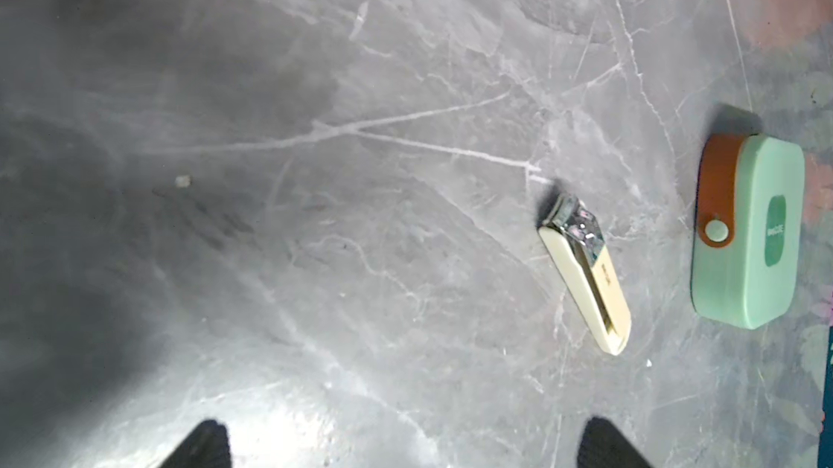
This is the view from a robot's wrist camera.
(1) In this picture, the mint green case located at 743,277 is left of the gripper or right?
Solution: right
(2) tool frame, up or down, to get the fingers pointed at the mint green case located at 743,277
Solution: down
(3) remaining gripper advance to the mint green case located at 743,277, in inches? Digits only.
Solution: 6.3
